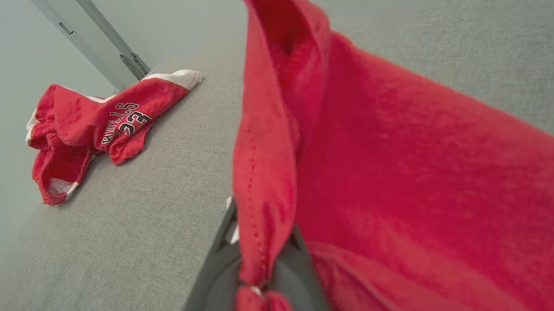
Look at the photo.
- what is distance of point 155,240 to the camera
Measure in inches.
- 10.7 in
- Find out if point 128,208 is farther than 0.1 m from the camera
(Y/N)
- Y
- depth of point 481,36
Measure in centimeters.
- 26.6 cm
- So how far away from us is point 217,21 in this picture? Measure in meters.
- 0.900 m
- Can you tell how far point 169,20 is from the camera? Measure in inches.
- 38.1 in
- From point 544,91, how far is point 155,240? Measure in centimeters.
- 29.4 cm
